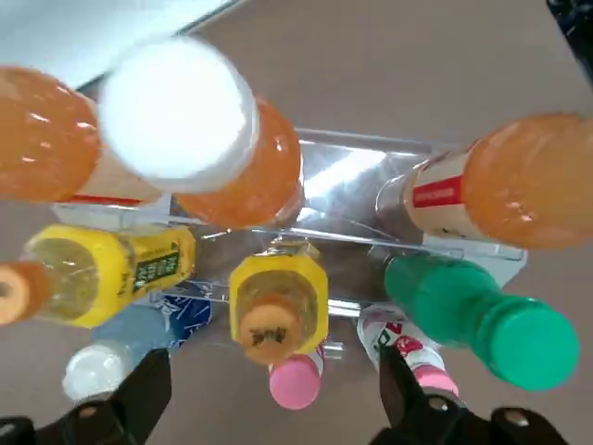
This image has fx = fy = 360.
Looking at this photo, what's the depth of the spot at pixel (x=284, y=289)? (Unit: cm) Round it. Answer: 19 centimeters
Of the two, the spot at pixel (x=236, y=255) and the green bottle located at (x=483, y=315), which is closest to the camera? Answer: The green bottle located at (x=483, y=315)
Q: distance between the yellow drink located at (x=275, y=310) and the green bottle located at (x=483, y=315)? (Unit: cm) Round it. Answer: 11 centimeters
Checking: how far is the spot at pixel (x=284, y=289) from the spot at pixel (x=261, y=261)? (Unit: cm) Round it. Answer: 3 centimeters
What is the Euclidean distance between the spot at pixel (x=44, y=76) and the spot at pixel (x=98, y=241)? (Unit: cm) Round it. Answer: 9 centimeters
